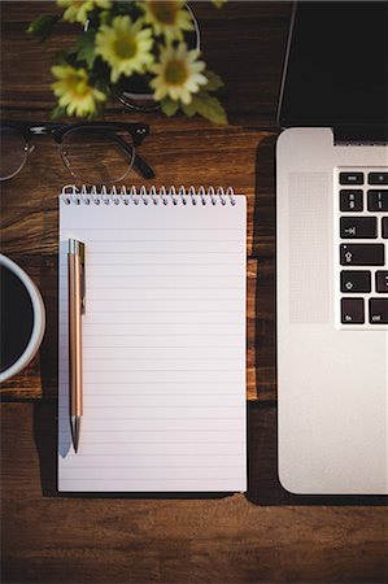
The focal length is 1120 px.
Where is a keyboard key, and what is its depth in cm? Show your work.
Position in the image: (358, 227)
Endpoints: (340, 227), (376, 227)
Apparent size = 376 - 340 = 36 px
Real size ≈ 2.4 cm
Depth = focal length × real size / apparent size = 1120 × 2.4 / 36 = 74.7 cm
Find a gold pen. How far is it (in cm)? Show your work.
Position in the image: (75, 332)
Endpoints: (75, 239), (75, 449)
Apparent size = 449 - 239 = 210 px
Real size ≈ 14.2 cm
Depth = focal length × real size / apparent size = 1120 × 14.2 / 210 = 75.7 cm
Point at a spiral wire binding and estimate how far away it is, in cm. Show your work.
Position in the image: (147, 196)
Endpoints: (62, 195), (235, 197)
Apparent size = √((235 - 62)² + (197 - 195)²) = 173 px
Real size ≈ 11.9 cm
Depth = focal length × real size / apparent size = 1120 × 11.9 / 173 = 77.0 cm
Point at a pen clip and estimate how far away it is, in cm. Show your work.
Position in the image: (82, 279)
Endpoints: (82, 244), (83, 313)
Apparent size = √((83 - 82)² + (313 - 244)²) = 69 px
Real size ≈ 4.7 cm
Depth = focal length × real size / apparent size = 1120 × 4.7 / 69 = 76.3 cm
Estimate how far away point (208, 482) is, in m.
0.761
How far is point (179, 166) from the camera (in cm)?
78.1
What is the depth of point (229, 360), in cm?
76.4
